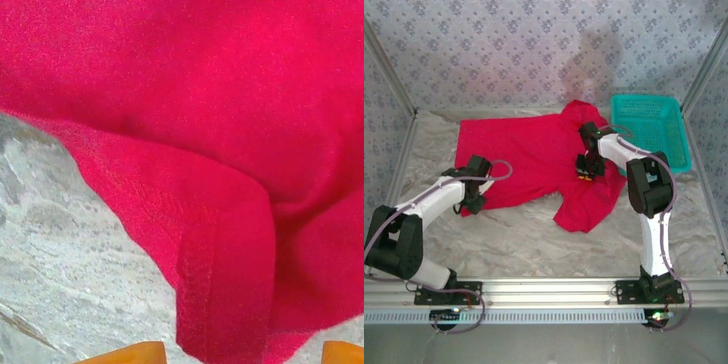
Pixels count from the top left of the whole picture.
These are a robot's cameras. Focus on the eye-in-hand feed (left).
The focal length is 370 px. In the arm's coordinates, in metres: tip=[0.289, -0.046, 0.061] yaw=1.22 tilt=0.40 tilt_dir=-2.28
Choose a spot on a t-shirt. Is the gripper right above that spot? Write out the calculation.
T-shirt: pixel (225, 309)
Going straight down, the gripper lands at: (258, 336)
Gap right in the image ≈ -0.010 m
Gap up in the image ≈ 0.007 m
Image right, in the arm's axes = (cos(yaw), sin(yaw)) = (cos(1.22), sin(1.22)) = (0.344, 0.939)
Image up, in the arm's axes = (-sin(yaw), cos(yaw)) = (-0.939, 0.344)
Move = gap right × image right + gap up × image up = -0.010 × (0.344, 0.939) + 0.007 × (-0.939, 0.344) = (-0.010, -0.007) m
Goal = tip + move = (0.289, -0.046) + (-0.010, -0.007) = (0.279, -0.053) m
Length of the move = √((-0.010)² + (-0.007)²) = 0.012 m
Lined up (within 0.02 m)? 0.012 < 0.02, so yes
